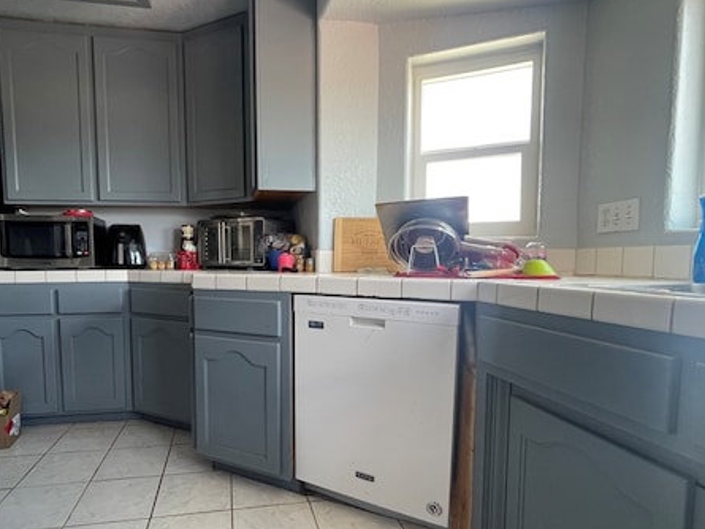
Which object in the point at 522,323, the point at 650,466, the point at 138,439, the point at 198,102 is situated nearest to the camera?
the point at 650,466

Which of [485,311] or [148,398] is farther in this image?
[148,398]

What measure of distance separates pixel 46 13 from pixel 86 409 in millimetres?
2268

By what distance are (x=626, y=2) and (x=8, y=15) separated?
3.05 m

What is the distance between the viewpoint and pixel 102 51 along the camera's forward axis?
2.24 m

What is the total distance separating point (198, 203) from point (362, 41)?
1.30 m

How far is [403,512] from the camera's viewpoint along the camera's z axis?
1.29 m

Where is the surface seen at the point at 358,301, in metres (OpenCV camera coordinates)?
(0.01, 0.13, 1.32)

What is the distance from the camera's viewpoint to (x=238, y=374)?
1.47 m

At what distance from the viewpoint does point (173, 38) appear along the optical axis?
235 cm

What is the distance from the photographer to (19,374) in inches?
73.8

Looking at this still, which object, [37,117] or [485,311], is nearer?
[485,311]

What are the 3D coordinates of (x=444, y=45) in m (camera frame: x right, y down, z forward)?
(0.39, -1.00, 1.95)

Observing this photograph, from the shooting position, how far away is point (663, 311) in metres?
0.73

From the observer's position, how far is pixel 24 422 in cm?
191

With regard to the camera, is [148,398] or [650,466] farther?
[148,398]

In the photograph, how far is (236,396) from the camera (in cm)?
148

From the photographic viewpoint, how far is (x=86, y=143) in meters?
2.24

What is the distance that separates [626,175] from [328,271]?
1232 millimetres

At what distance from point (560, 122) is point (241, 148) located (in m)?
1.61

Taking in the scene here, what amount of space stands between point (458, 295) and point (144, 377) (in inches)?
69.3

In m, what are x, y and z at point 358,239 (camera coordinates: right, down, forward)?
(0.01, -0.11, 1.96)

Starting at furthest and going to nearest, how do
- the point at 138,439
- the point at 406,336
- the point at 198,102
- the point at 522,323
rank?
the point at 198,102, the point at 138,439, the point at 406,336, the point at 522,323
